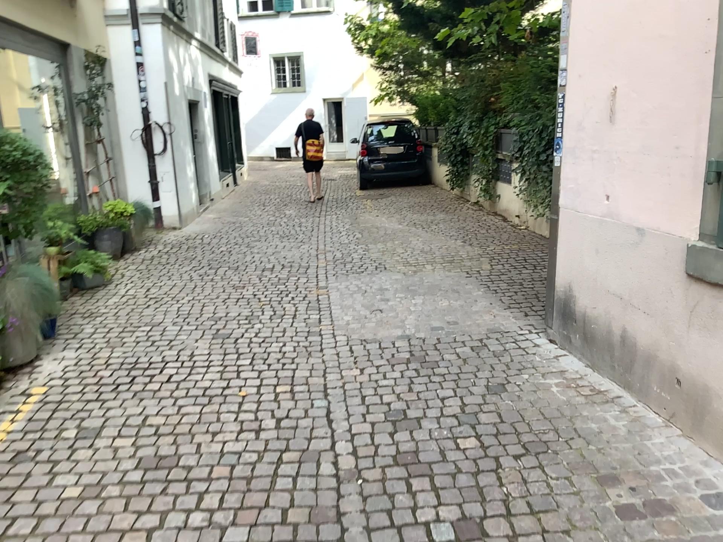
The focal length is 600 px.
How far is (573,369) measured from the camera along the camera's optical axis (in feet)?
11.4

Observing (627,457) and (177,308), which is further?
(177,308)

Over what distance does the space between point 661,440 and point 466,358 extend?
127 centimetres

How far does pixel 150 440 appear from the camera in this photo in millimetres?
2877

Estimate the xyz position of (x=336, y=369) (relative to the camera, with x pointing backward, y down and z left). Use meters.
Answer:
(-3.68, 0.61, 0.12)

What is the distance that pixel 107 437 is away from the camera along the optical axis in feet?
9.51

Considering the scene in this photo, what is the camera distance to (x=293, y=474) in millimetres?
2594

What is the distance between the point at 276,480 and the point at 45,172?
2648 mm

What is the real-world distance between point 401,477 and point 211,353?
188cm

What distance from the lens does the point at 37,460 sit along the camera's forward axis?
106 inches

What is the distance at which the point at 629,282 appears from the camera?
302 cm

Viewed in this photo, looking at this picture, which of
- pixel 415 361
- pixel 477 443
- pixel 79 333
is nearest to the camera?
pixel 477 443

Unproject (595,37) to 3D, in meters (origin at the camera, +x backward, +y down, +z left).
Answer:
(-3.16, -1.24, -1.27)

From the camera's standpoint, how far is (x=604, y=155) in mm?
3180

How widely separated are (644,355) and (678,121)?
1125 mm

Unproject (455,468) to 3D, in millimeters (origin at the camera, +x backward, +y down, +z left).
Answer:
(-2588, 852, -429)

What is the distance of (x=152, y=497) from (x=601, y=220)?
102 inches

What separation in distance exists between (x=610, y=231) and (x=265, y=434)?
207 cm

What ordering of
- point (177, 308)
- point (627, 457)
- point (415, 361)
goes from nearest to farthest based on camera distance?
point (627, 457) < point (415, 361) < point (177, 308)

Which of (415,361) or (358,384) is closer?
(358,384)

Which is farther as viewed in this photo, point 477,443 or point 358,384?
point 358,384

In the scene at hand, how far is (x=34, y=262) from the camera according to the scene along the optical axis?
3.80m

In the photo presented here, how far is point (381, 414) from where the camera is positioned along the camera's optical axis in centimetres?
310
